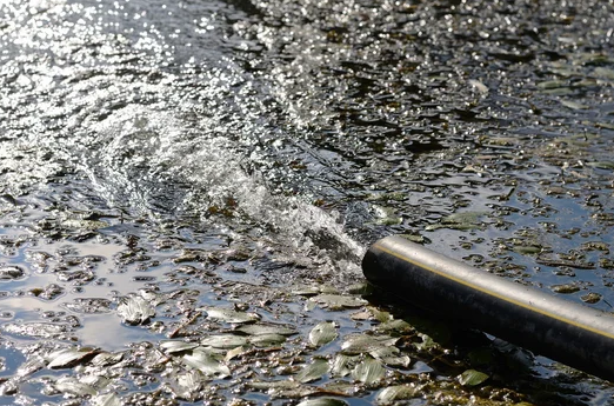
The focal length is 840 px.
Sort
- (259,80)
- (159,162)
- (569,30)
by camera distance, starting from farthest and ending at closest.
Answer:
(569,30)
(259,80)
(159,162)

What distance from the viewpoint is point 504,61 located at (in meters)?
5.86

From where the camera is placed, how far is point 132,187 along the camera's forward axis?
4029 mm

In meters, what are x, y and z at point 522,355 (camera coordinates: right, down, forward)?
(0.74, 0.53, 2.90)

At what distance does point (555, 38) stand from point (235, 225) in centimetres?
366

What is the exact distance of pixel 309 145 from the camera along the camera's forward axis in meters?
4.54

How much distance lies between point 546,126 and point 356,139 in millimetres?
1143

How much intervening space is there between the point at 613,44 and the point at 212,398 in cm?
481

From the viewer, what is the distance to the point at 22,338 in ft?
9.48

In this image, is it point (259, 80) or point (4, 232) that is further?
point (259, 80)

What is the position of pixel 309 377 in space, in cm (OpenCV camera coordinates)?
(1, 57, 275)

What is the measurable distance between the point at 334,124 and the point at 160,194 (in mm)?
1276

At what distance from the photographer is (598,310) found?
118 inches

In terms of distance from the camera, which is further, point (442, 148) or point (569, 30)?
point (569, 30)

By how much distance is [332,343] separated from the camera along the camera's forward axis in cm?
295

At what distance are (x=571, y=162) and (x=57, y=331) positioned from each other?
2791 millimetres

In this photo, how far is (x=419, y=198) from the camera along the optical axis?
13.2 feet

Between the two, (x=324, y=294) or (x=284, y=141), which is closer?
(x=324, y=294)

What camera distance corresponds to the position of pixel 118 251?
3490mm

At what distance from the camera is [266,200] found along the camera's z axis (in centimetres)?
396

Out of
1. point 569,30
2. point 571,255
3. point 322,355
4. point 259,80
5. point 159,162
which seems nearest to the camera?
point 322,355

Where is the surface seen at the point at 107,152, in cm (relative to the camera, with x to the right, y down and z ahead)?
(-104, -26, 436)

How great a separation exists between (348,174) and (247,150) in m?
0.58
